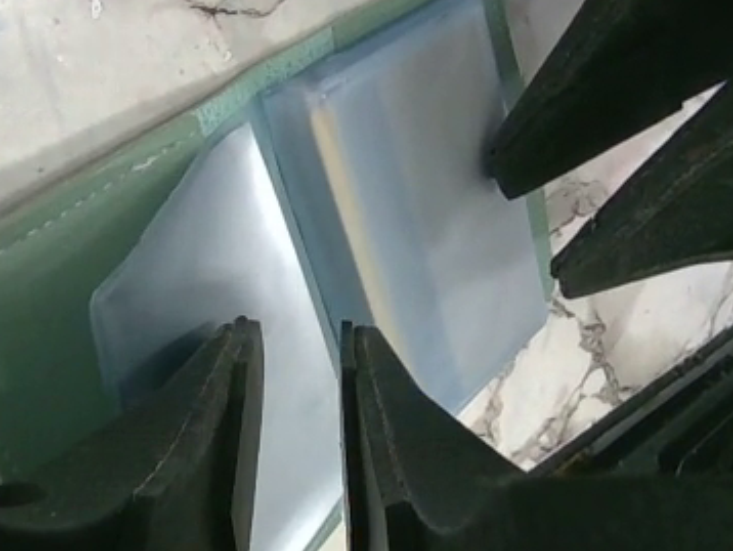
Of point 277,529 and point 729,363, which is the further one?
point 729,363

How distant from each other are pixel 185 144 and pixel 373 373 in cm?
5.9

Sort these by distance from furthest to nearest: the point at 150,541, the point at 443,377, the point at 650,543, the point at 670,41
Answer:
1. the point at 443,377
2. the point at 670,41
3. the point at 150,541
4. the point at 650,543

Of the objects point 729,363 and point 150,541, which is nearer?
point 150,541

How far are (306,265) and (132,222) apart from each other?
0.042 meters

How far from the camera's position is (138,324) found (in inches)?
5.55

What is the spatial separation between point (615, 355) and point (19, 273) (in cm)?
23.6

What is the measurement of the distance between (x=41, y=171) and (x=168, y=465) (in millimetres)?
68

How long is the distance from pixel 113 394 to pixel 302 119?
0.061 m

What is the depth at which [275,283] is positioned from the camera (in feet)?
0.534

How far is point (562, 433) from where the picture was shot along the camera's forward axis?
285 mm

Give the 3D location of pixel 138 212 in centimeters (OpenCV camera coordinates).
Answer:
(-4.0, -1.1, 13.9)

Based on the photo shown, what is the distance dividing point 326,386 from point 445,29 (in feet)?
0.275

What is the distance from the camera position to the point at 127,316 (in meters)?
0.139

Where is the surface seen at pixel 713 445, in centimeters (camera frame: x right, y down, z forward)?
(16.4, 8.0, 38.7)

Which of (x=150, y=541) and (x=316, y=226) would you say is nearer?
(x=150, y=541)

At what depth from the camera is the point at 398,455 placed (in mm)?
86

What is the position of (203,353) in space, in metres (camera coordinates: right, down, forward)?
(-0.025, 0.012, 0.124)

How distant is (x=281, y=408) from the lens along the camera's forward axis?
6.70 inches

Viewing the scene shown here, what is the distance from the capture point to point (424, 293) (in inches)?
7.33

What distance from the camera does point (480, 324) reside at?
0.676 ft

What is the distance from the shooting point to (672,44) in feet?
0.576

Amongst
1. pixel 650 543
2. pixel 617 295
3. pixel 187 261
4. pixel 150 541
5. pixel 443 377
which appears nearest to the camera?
pixel 650 543
